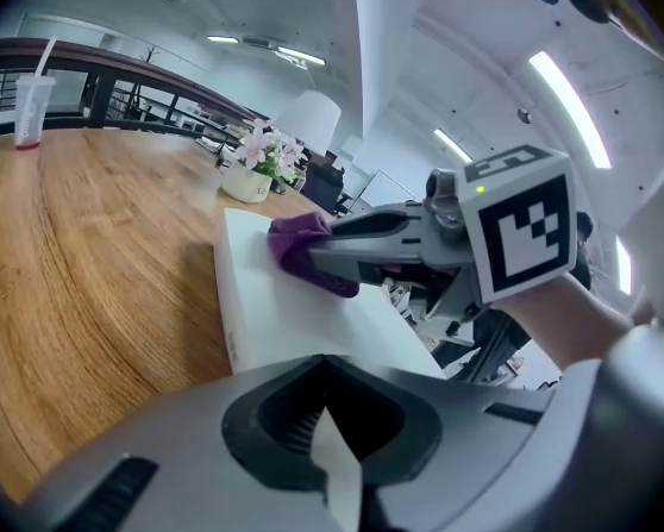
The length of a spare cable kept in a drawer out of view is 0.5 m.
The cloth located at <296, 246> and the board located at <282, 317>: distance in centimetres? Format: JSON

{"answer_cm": 6.2}

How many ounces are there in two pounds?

32 ounces

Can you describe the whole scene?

A wooden table in a bright indoor room holds a flat white object, a pot of pink and white flowers and a clear cup with a straw. A gripper with a square marker presses a purple cloth onto the white object, with a person's arm behind it. Another gripper fills the bottom of the view, and there are strip lights on the ceiling.

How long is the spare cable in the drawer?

0.5 m

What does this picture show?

A gripper with a black-and-white square marker on it holds a purple cloth against a flat white object on a wooden table, seen from another gripper.

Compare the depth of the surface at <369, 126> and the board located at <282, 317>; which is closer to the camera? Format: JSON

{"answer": "board located at <282, 317>"}

